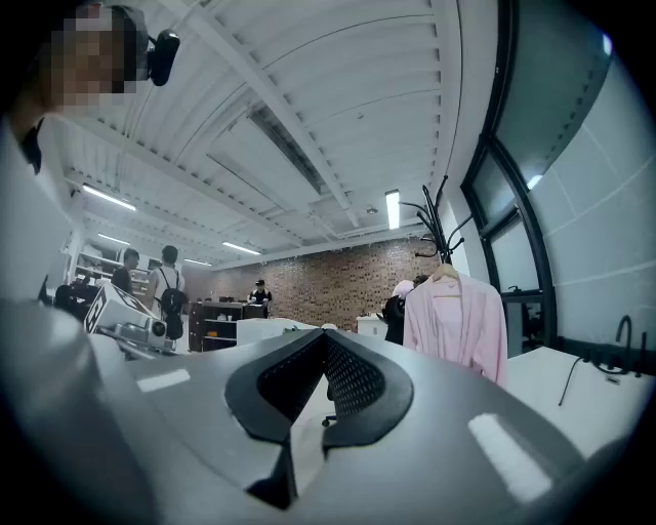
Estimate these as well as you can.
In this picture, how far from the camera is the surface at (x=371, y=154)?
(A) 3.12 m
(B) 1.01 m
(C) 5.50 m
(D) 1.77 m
D
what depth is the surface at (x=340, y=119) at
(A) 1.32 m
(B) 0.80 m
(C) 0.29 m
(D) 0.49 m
A
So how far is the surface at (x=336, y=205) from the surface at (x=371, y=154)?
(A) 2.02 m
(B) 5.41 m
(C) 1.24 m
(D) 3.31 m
C
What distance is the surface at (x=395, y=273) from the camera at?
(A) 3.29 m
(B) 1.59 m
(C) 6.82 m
A
